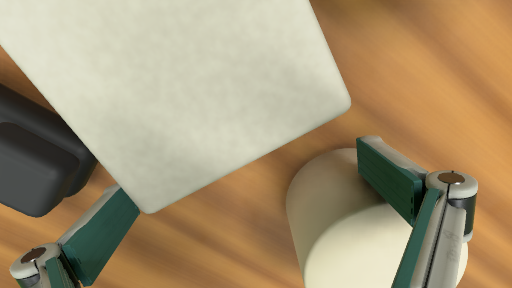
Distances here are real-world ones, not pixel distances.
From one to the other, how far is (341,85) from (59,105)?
12.3 cm

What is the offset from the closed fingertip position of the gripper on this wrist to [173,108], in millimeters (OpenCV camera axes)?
(-29, -36, -54)

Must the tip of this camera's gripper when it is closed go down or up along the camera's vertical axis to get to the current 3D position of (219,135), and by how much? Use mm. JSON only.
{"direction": "up", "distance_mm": 25}

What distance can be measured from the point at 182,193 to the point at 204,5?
0.280 feet

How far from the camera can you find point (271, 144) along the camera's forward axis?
0.12 m

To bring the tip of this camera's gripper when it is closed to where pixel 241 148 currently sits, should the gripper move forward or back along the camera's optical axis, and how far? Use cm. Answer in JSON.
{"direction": "back", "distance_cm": 4.6}

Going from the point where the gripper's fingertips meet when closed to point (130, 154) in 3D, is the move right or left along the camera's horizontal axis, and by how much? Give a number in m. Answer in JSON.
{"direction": "left", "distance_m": 0.051}

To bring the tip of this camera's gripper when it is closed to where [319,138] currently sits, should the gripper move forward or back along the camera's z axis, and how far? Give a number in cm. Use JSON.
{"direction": "forward", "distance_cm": 5.0}

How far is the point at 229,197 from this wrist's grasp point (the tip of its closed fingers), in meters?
0.07

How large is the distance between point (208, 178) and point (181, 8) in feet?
0.24

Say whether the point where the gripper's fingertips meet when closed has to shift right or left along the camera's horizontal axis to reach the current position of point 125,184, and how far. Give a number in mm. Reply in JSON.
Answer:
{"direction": "left", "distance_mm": 56}

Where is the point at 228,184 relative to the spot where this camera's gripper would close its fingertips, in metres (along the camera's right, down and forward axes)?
(-0.017, 0.015, 0.062)

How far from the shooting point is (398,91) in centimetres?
21.0

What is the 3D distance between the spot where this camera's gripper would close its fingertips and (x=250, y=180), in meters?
0.06

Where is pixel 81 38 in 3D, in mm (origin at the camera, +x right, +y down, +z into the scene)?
(-70, -42, 106)

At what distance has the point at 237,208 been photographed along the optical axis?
0.793 feet

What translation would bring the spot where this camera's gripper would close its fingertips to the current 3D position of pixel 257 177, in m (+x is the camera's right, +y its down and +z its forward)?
(0.009, 0.008, 0.060)

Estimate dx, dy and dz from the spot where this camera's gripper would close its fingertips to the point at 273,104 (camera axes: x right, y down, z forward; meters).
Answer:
(0.015, -0.038, -0.053)

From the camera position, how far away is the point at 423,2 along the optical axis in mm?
188

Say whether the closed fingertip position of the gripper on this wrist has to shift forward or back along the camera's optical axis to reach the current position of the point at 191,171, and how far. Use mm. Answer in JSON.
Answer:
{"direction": "back", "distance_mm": 43}
